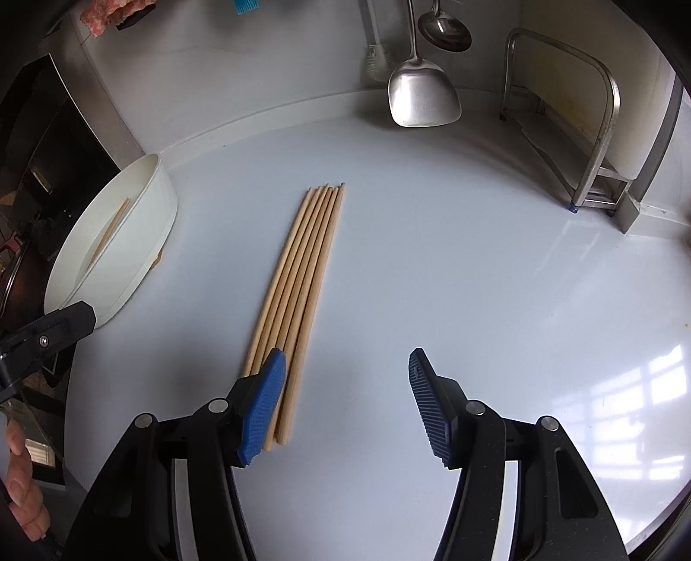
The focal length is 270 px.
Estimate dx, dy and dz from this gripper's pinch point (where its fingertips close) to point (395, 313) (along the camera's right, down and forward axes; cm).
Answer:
(3.3, -2.2, 5.3)

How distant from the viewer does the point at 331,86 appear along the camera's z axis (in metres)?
0.314

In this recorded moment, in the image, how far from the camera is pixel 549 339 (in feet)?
0.486

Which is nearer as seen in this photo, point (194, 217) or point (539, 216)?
point (539, 216)

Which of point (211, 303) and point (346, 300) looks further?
point (211, 303)

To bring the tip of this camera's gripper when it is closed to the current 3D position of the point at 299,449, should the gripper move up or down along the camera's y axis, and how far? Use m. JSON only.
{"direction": "down", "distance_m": 0.064}

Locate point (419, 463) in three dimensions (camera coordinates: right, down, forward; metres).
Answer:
(0.044, 0.103, 0.131)

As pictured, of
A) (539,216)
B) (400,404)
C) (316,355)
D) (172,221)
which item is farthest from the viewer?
(172,221)

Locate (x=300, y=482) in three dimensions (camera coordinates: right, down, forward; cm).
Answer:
(-2.9, 12.1, 13.6)

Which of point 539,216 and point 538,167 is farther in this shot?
point 538,167

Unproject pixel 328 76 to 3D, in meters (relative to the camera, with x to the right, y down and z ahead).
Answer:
(-0.026, -0.325, 0.300)

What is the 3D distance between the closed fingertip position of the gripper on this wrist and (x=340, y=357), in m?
0.046

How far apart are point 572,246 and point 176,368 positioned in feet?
1.231

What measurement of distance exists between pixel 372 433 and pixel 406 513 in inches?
2.33

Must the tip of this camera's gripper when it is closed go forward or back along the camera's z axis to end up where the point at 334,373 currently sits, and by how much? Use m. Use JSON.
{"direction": "forward", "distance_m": 0.040}

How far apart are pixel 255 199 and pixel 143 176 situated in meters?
0.263

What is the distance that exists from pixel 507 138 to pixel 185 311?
0.439 m

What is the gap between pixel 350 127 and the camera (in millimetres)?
327

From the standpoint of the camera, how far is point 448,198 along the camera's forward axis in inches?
8.94

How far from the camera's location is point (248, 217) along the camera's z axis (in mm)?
264

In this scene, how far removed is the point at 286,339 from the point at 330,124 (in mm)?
331

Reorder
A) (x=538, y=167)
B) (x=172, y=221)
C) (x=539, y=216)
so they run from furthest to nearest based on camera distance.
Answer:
(x=172, y=221), (x=538, y=167), (x=539, y=216)

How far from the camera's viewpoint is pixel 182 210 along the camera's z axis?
0.308 m

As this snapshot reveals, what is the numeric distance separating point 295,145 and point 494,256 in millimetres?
293

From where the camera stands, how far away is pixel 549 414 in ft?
0.407

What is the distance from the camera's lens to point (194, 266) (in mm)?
245

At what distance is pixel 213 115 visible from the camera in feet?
1.120
